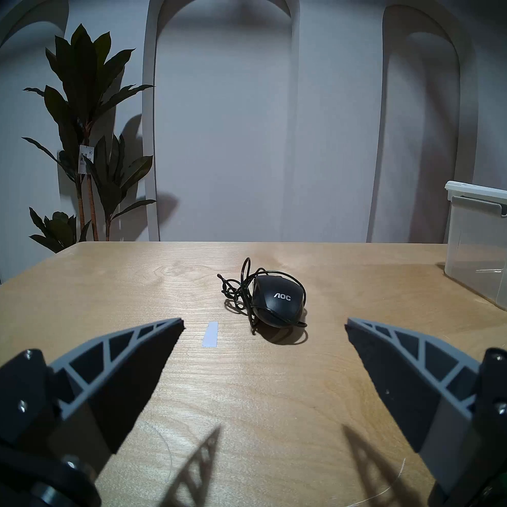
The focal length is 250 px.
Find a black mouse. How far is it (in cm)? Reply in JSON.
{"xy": [278, 298], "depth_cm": 24.3}
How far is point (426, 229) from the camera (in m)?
1.791
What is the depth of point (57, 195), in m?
1.346
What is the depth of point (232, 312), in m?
0.294
